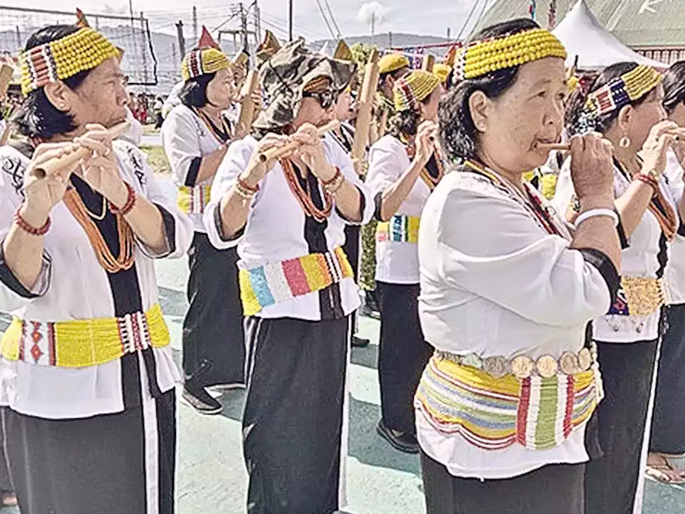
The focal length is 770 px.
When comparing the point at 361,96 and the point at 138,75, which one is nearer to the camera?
the point at 361,96

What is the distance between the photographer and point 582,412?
6.07ft

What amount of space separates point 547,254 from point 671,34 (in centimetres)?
4942

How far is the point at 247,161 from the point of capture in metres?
2.88

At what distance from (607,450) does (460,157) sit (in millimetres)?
1392

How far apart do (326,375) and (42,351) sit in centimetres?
118

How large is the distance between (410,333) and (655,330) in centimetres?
136

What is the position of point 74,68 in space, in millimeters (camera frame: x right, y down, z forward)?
(-703, -495, 2064)

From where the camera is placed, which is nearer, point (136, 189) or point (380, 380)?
point (136, 189)

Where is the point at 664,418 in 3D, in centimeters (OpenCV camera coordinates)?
(153, 77, 356)

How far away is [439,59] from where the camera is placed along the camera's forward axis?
6.38 metres

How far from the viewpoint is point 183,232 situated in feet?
7.42

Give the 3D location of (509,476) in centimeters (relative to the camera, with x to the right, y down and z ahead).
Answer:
(40, 52, 179)

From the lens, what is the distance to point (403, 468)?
11.9 ft

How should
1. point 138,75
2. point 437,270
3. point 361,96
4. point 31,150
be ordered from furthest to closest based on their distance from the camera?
point 138,75 → point 361,96 → point 31,150 → point 437,270

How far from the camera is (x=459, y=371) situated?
5.92 feet

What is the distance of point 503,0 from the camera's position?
170 ft

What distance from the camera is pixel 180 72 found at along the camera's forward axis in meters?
4.69

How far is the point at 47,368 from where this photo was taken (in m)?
2.04

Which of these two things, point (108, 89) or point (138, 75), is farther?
point (138, 75)

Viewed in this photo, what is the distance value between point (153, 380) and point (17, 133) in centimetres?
77

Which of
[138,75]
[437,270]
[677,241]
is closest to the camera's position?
[437,270]

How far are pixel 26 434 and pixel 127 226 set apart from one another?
63cm
